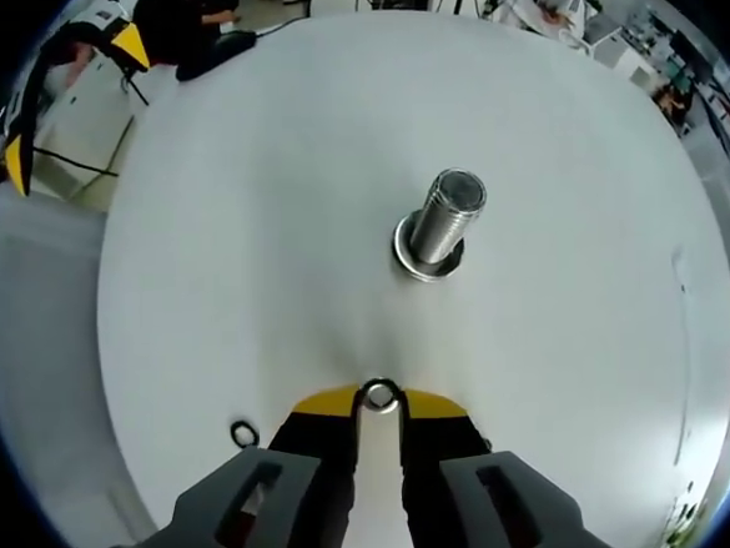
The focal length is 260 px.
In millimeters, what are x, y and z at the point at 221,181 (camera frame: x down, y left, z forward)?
(-66, 102, 161)

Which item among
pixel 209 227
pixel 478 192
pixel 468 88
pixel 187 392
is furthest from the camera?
pixel 468 88

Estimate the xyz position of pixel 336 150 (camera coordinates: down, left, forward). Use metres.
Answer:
(-0.083, 0.019, 0.165)

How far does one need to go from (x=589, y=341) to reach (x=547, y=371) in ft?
0.148

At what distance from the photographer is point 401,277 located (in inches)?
5.59

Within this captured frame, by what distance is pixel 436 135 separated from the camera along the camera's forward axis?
16.8 centimetres

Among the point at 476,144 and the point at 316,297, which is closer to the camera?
the point at 316,297

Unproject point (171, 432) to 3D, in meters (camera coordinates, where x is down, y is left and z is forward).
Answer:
(0.105, 0.129, 0.116)

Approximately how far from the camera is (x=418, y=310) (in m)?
0.137

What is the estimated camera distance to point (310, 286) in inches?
5.56

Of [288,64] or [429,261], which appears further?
[288,64]

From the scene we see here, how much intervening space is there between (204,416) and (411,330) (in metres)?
0.135

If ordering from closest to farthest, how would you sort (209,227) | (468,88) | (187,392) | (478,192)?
(478,192) → (187,392) → (209,227) → (468,88)

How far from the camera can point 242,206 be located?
15.5 cm

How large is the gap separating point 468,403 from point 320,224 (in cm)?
13.2

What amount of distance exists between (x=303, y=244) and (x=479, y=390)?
12.8 centimetres

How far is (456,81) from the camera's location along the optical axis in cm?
18.8

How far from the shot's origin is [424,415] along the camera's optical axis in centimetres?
8.5

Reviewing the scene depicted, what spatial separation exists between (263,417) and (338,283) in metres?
0.086

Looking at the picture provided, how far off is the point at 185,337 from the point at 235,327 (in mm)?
39

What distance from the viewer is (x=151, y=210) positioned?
15.8 centimetres

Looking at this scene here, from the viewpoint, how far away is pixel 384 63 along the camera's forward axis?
0.195 m
